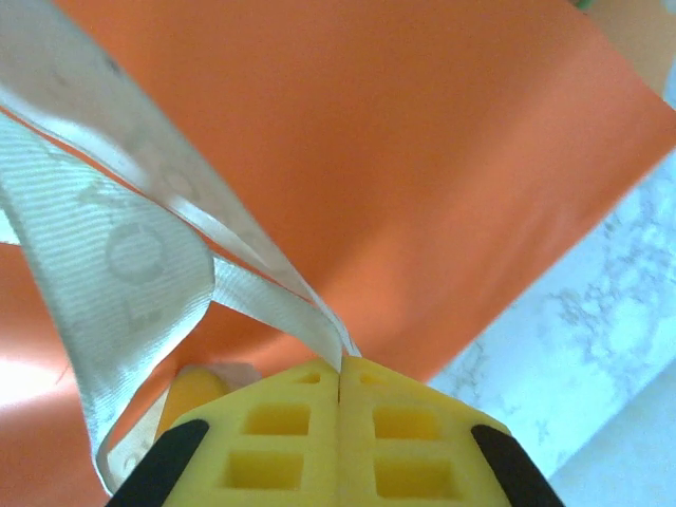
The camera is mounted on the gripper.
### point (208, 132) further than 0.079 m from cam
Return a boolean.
true

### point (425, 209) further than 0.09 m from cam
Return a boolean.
true

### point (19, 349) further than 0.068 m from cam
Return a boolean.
true

